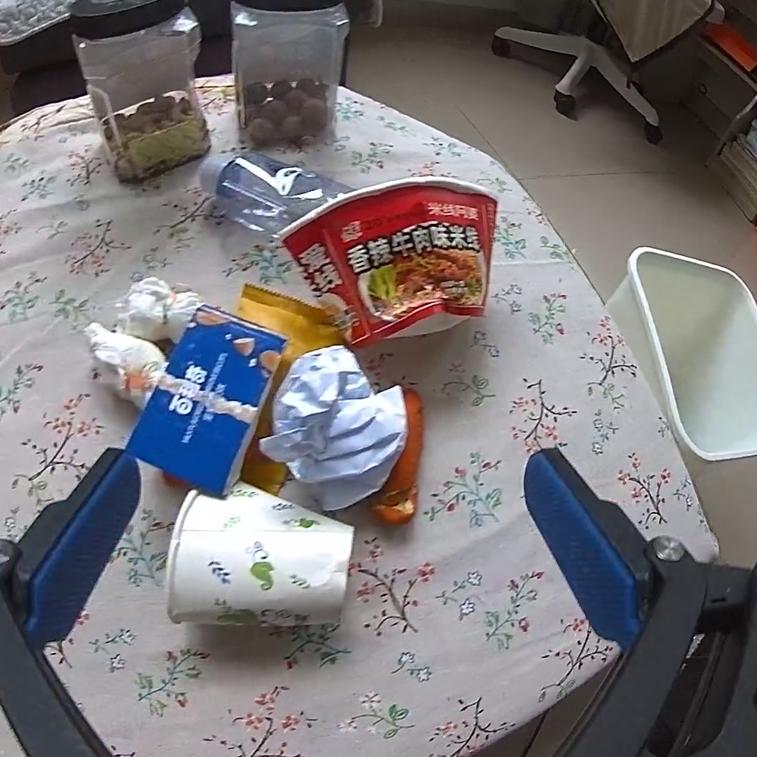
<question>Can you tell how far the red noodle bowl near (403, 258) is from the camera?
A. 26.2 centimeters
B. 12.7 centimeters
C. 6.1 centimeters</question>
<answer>A. 26.2 centimeters</answer>
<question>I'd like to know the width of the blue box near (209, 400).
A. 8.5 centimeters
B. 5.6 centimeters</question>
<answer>B. 5.6 centimeters</answer>
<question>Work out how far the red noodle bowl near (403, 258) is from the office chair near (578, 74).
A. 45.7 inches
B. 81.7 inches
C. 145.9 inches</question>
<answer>A. 45.7 inches</answer>
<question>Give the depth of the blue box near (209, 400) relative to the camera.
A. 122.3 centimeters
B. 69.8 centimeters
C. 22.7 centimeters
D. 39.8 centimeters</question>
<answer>C. 22.7 centimeters</answer>
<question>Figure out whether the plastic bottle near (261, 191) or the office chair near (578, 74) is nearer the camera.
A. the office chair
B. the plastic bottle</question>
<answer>B. the plastic bottle</answer>
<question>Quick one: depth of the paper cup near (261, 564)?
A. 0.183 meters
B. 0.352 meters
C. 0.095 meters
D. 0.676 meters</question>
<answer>A. 0.183 meters</answer>
